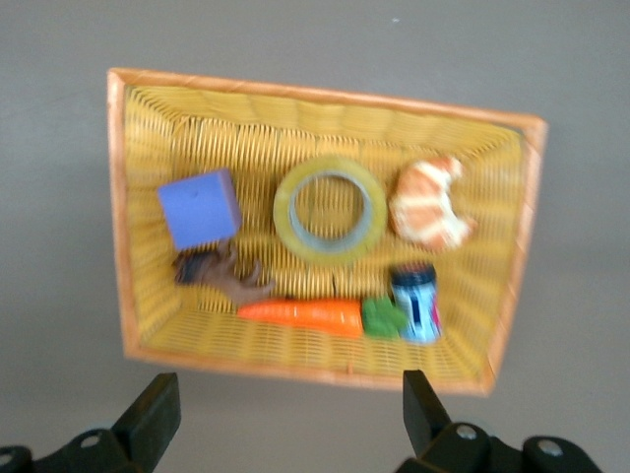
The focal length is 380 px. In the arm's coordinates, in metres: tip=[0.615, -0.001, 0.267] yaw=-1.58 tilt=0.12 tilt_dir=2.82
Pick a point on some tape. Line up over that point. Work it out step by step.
Tape: pixel (318, 250)
Spot straight below the gripper: (312, 243)
Offset right in the picture ~ 0.006 m
Offset up in the picture ~ -0.006 m
Picture right, in the arm's axes = (cos(yaw), sin(yaw)) = (cos(-1.58), sin(-1.58)) = (-0.009, -1.000)
Picture up, in the arm's axes = (-sin(yaw), cos(yaw)) = (1.000, -0.009)
Move = offset right * picture right + offset up * picture up = 0.006 * (-0.009, -1.000) + (-0.006) * (1.000, -0.009) = (-0.006, -0.006) m
New position = tip + move = (0.615, -0.001) + (-0.006, -0.006) = (0.609, -0.007) m
Distance to move = sqrt((-0.006)**2 + (-0.006)**2) = 0.008 m
Lined up to begin with (within 0.02 m)? 0.008 < 0.02, so yes
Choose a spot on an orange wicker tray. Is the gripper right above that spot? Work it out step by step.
Orange wicker tray: pixel (178, 125)
Spot straight below the gripper: (312, 243)
Offset right in the picture ~ -0.139 m
Offset up in the picture ~ 0.121 m
Picture right, in the arm's axes = (cos(yaw), sin(yaw)) = (cos(-1.58), sin(-1.58)) = (-0.009, -1.000)
Picture up, in the arm's axes = (-sin(yaw), cos(yaw)) = (1.000, -0.009)
Move = offset right * picture right + offset up * picture up = -0.139 * (-0.009, -1.000) + 0.121 * (1.000, -0.009) = (0.122, 0.138) m
New position = tip + move = (0.615, -0.001) + (0.122, 0.138) = (0.737, 0.137) m
Distance to move = sqrt(0.122**2 + 0.138**2) = 0.184 m
Lined up (within 0.02 m)? 0.184 >= 0.02, so no
